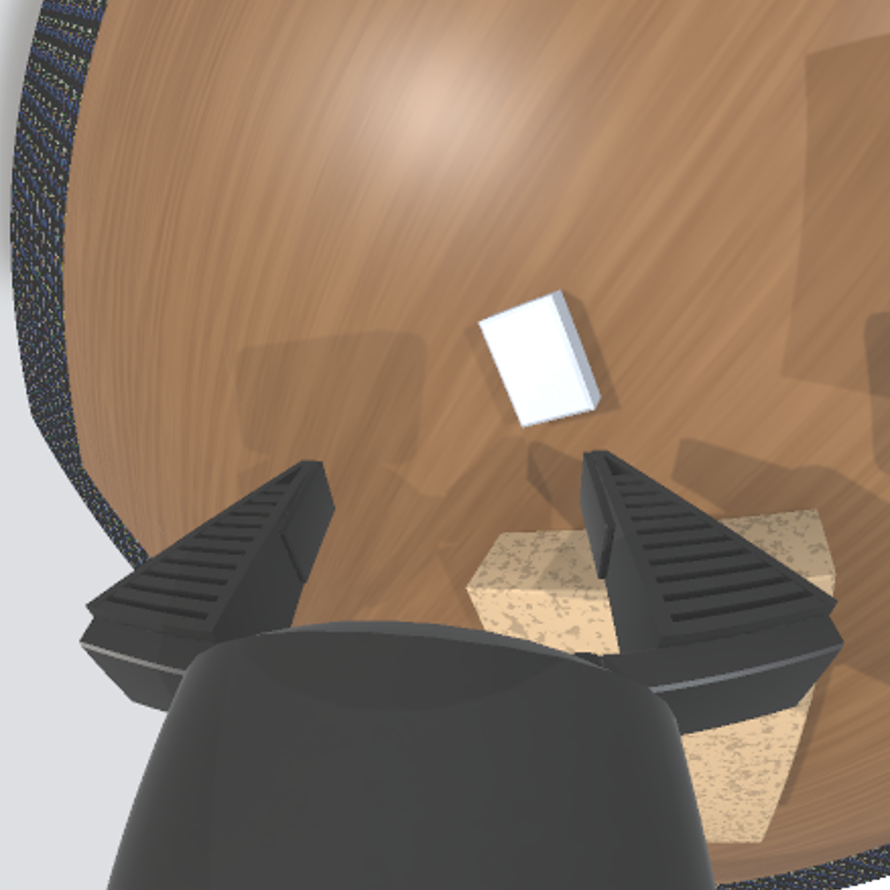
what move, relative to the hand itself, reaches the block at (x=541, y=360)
About 2 centimetres to the right, 2 centimetres up and 3 centimetres forward.
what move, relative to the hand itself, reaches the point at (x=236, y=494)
About 12 centimetres to the left, 8 centimetres down and 9 centimetres forward.
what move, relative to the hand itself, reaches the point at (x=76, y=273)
About 27 centimetres to the left, 4 centimetres up and 16 centimetres forward.
